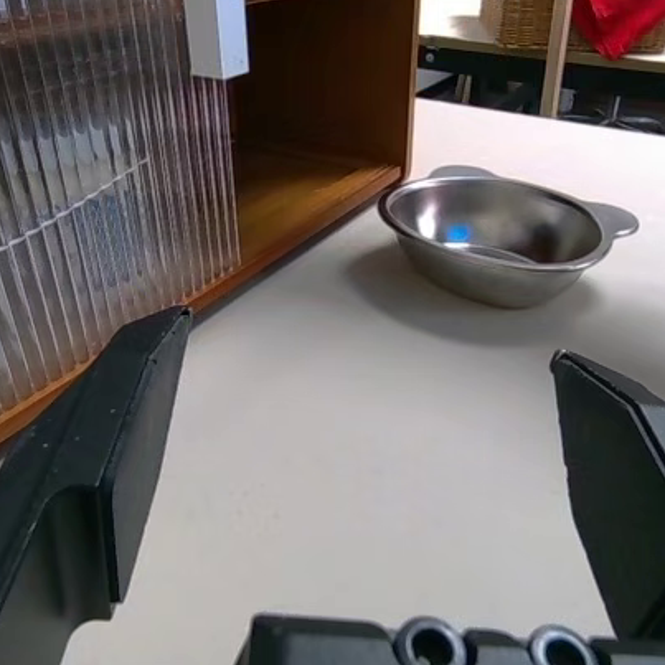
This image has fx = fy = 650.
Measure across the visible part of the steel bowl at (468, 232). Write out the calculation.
Physical size ≈ 12.4 cm
Edge pixels: (380, 209), (590, 265)
Apparent size = √((590 - 380)² + (265 - 209)²) = 217 px
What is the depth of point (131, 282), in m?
0.305
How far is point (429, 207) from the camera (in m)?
0.431
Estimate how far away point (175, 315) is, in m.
0.101
